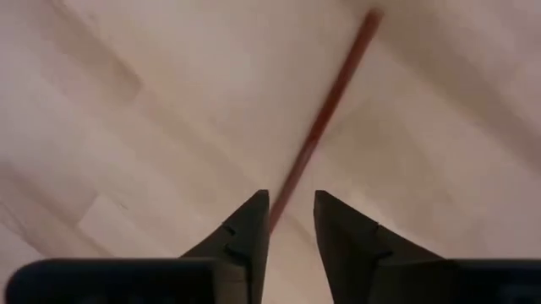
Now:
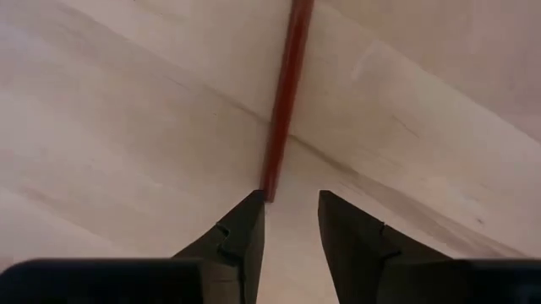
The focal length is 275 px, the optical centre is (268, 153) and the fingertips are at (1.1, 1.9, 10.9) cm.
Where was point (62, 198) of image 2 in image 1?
[139, 216]
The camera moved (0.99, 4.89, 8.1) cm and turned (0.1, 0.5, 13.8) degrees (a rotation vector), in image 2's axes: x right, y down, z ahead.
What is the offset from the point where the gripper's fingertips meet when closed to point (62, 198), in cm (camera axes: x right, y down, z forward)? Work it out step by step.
In image 1: (139, 216)
Lens distortion: small
With the camera's turn undone = (139, 216) rotated by (-0.1, -0.5, -13.8) degrees = (155, 246)
Shift in x = 155 - 62 = 93 px
Pixels from centre = 155 - 268 = -113 px
Depth = (focal length * move right - pixels from centre * move ahead) / shift = (275 * 0.99 - (-113) * 8.1) / 93 = (272.25 - (-915.3)) / 93 = 1187.55 / 93 = 12.8 cm
Right of the camera = (x - centre x) * depth / focal length = (62 - 268) * 12.8 / 275 = -9.6 cm
Down from the camera = (y - centre y) * depth / focal length = (198 - 153) * 12.8 / 275 = 2.1 cm
Offset = (right, down, depth) - fingertips = (-9.6, 2.1, 12.8) - (1.1, 1.9, 10.9) = (-10.7, 0.2, 1.9) cm
Between the fingers? no
